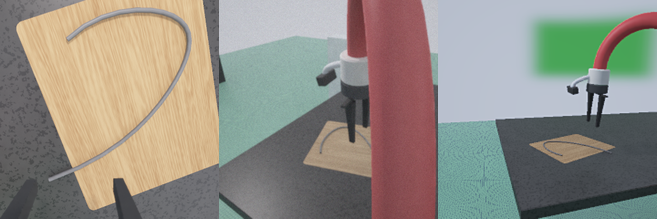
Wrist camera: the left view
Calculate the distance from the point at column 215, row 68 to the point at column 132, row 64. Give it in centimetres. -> 12.2 centimetres
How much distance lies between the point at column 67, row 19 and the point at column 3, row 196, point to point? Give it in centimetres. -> 25.5 centimetres
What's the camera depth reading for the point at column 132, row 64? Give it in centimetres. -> 23.1 centimetres
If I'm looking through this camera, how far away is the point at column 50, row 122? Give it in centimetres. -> 22.3 centimetres
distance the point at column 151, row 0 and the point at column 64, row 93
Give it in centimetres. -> 15.7 centimetres
